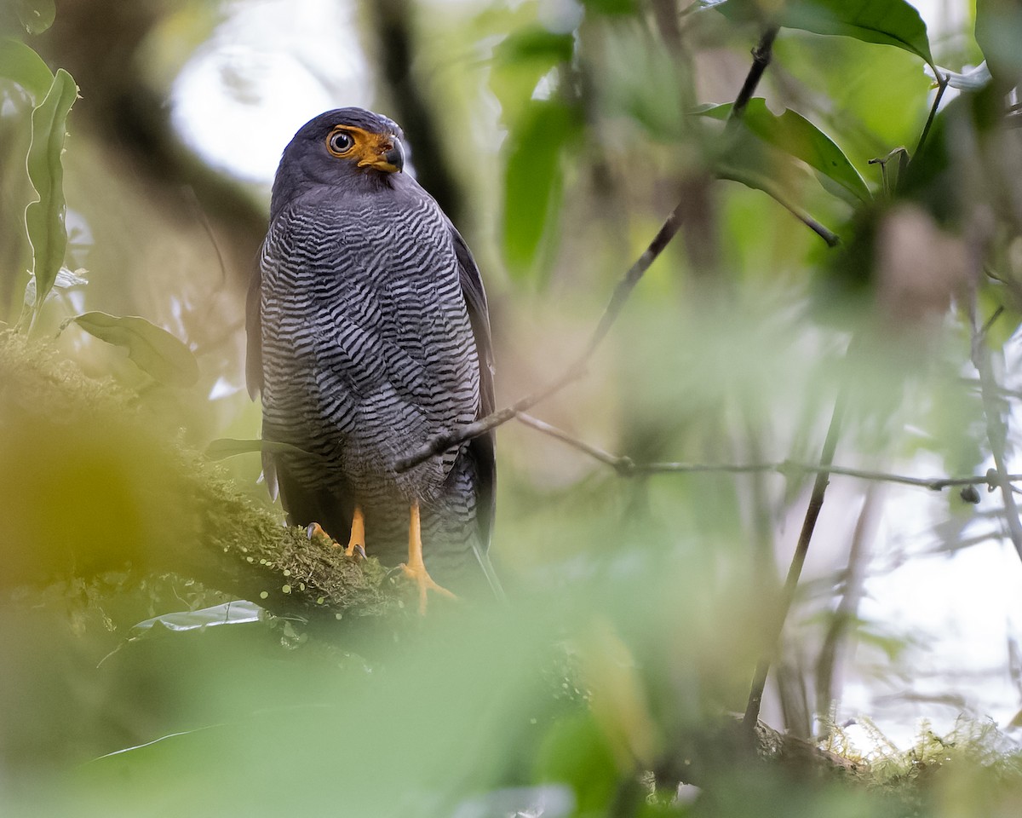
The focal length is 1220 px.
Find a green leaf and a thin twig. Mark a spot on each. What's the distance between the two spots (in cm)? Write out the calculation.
Green leaf: pixel (49, 183), depth ~ 69.5 cm
Thin twig: pixel (772, 465), depth ~ 66.2 cm
Offset across the image ~ 43.3 cm
Depth offset = 69.5 - 66.2 = 3.3 cm
Total distance = sqrt(offset across the image**2 + depth offset**2) = sqrt(43.3**2 + 3.3**2) = 43.4 cm
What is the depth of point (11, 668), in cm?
68.6
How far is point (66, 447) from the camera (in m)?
0.635
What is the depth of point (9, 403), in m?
0.650
